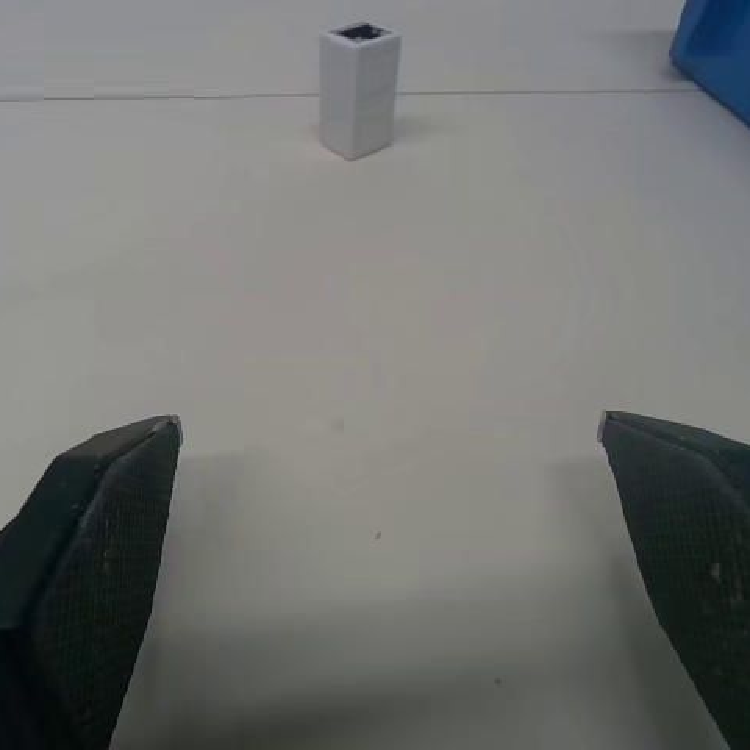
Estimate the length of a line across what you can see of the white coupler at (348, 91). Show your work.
Physical size ≈ 2.4 cm
Opposite edges: (319, 91), (397, 91)
Apparent size = 397 - 319 = 78 px
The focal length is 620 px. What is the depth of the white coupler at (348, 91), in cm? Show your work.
Distance = focal length · physical size / apparent size = 620 · 2.4 / 78 = 19.1 cm
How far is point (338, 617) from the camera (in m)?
0.095
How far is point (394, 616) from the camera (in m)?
0.096
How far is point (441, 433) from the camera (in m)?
0.119
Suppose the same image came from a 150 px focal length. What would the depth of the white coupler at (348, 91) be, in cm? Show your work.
Distance = focal length · physical size / apparent size = 150 · 2.4 / 78 = 4.6 cm
